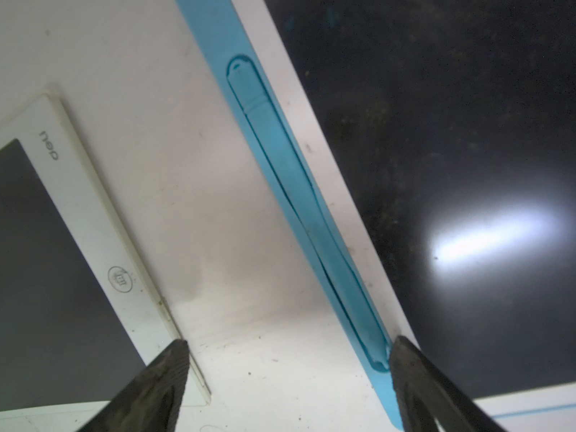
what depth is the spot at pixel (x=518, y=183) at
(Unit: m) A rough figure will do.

0.07

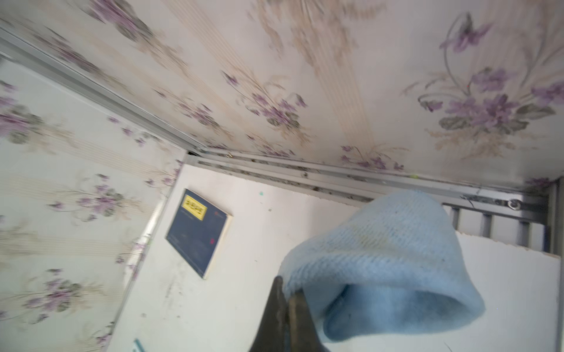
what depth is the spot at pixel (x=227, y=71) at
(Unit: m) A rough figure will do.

0.24

